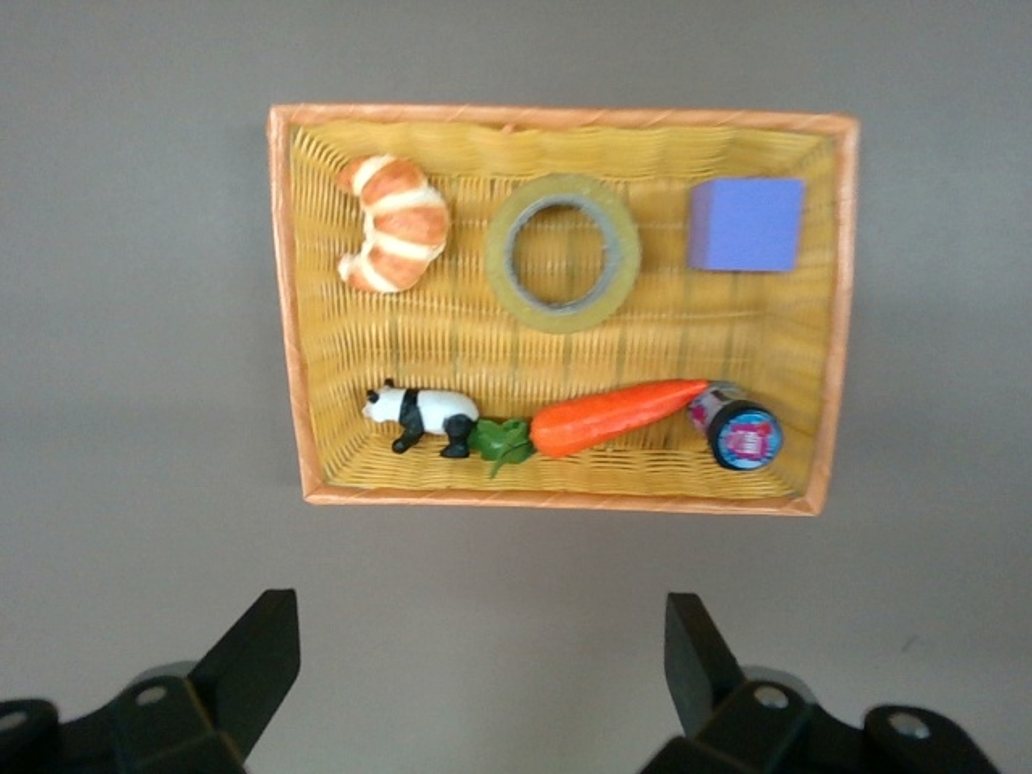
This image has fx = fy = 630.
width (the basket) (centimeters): 27.7
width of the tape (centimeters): 10.8
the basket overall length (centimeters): 39.7
